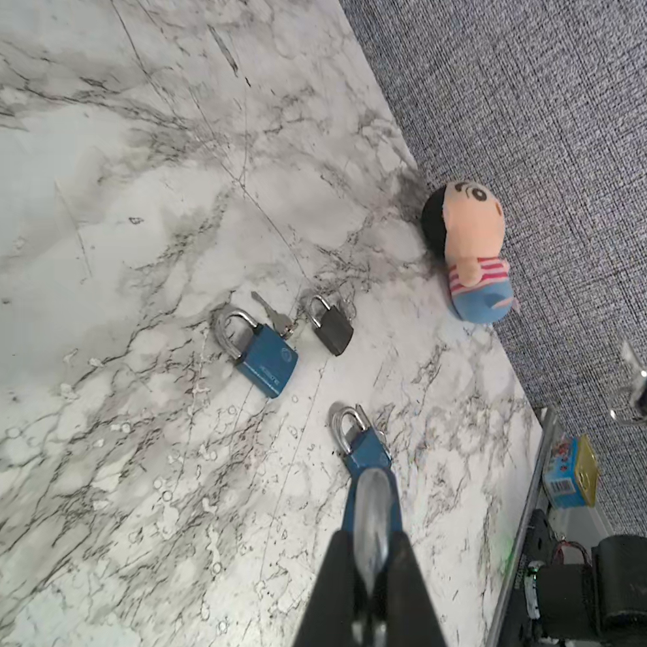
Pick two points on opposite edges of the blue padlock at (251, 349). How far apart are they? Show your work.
Actual size ~ 3.4 cm
Edge pixels: (237, 365), (272, 328)
Size in pixels = sqrt((272 - 237)**2 + (365 - 328)**2) = 51 px
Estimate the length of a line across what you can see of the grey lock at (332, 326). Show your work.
Actual size ~ 5.0 cm
Edge pixels: (311, 296), (346, 346)
Size in pixels = sqrt((346 - 311)**2 + (346 - 296)**2) = 61 px
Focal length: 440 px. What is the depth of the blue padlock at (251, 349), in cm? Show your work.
Depth = focal length * actual size / size in pixels = 440 * 3.4 / 51 = 29.3 cm
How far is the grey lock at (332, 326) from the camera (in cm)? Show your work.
Depth = focal length * actual size / size in pixels = 440 * 5.0 / 61 = 36.1 cm
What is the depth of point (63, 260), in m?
0.235
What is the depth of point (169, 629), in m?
0.215
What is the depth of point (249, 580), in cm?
25.3
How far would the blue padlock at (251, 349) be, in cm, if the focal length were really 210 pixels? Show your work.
Depth = focal length * actual size / size in pixels = 210 * 3.4 / 51 = 14.0 cm
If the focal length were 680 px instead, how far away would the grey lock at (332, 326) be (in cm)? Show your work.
Depth = focal length * actual size / size in pixels = 680 * 5.0 / 61 = 55.7 cm
